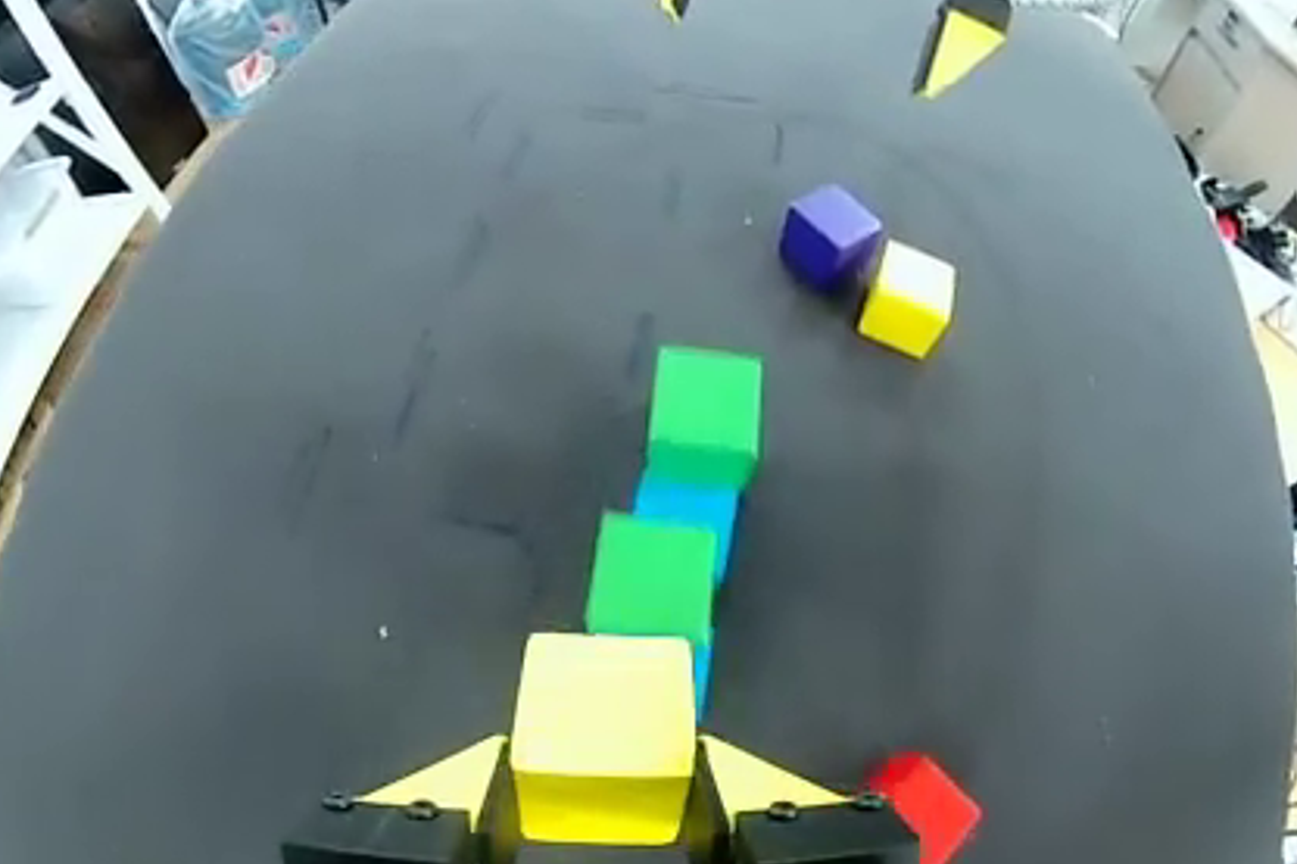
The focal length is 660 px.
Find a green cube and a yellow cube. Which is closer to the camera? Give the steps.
Green cube: at (706, 422), depth ≈ 17.8 cm
Yellow cube: at (603, 747), depth ≈ 9.8 cm
Comparison: 9.8 < 17.8
Answer: yellow cube
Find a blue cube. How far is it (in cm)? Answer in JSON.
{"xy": [665, 500], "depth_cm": 20.2}
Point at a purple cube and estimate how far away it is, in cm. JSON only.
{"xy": [830, 235], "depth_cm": 23.8}
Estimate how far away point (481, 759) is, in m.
0.095
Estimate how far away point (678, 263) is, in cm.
27.1
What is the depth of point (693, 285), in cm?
26.7
